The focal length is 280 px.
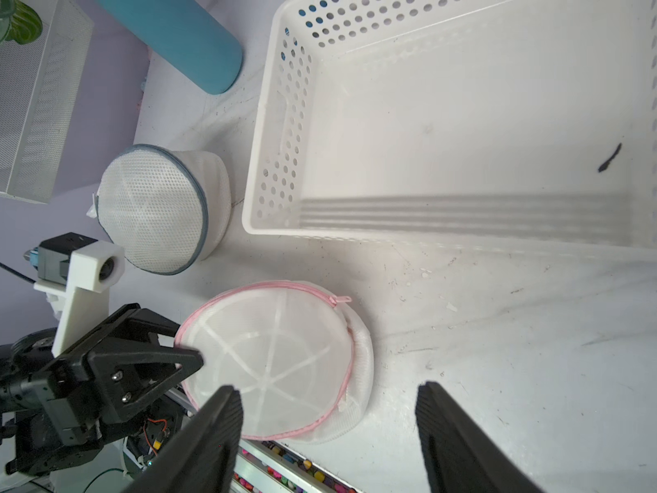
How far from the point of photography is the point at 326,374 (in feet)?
0.837

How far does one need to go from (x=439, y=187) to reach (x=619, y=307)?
0.160 metres

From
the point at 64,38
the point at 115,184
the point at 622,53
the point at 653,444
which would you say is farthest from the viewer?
the point at 64,38

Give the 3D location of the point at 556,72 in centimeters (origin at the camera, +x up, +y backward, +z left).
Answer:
(14.4, -24.3, -20.2)

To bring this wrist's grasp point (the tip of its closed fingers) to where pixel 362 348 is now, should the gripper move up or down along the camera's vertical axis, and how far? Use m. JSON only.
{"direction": "down", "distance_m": 0.045}

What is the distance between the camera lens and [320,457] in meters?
0.309

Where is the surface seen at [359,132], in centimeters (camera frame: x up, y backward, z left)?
(13.0, -33.5, -3.7)

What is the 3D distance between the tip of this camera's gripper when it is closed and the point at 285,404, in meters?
0.182

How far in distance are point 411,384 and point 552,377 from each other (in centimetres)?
11.3

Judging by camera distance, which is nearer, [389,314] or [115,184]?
[389,314]

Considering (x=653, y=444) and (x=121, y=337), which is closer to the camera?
(x=653, y=444)

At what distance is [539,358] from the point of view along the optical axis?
0.227 metres

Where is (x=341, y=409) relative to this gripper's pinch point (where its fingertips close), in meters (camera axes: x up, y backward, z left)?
(-0.101, -0.180, -0.013)

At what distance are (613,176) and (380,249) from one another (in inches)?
7.68

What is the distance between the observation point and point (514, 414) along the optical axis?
23.1 cm

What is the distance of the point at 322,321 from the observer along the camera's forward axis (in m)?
0.251

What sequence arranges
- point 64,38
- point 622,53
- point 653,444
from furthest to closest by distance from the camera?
1. point 64,38
2. point 622,53
3. point 653,444

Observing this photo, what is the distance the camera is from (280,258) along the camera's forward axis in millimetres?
373

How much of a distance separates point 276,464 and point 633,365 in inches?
13.94

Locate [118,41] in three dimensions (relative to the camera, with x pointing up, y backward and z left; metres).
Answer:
(0.447, -0.632, 0.492)

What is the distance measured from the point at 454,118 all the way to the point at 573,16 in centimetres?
11.7

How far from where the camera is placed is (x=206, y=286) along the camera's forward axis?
43.9cm

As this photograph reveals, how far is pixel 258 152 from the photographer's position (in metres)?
0.302

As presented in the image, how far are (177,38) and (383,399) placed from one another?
1.676 feet

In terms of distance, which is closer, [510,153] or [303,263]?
[510,153]

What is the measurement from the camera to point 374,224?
311 mm

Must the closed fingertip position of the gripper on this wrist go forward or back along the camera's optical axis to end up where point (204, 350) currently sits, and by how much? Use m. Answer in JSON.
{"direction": "forward", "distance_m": 0.146}
